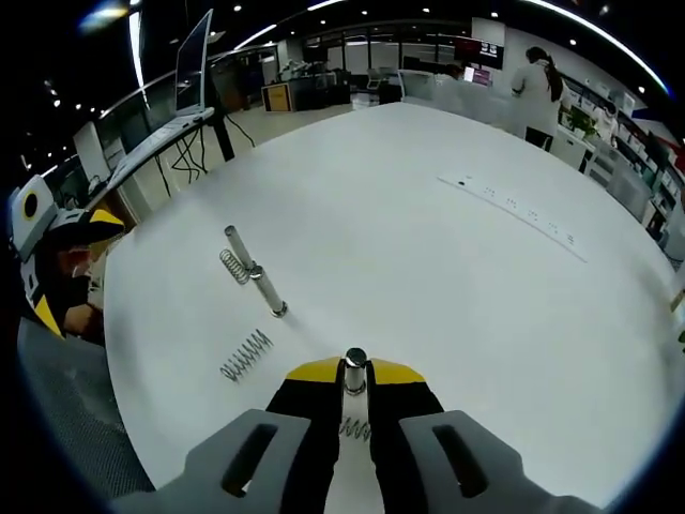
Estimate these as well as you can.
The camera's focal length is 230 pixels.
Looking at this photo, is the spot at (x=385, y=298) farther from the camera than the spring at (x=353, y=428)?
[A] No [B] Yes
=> B
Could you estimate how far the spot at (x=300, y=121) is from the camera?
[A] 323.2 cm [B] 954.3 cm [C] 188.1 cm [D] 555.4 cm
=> A
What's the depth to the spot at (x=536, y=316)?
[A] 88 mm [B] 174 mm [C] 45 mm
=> B
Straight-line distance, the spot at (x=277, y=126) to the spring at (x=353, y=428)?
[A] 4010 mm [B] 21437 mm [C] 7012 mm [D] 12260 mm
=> A
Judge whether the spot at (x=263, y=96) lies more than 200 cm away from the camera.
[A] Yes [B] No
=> A
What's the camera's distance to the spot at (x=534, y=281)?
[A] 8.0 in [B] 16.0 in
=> A
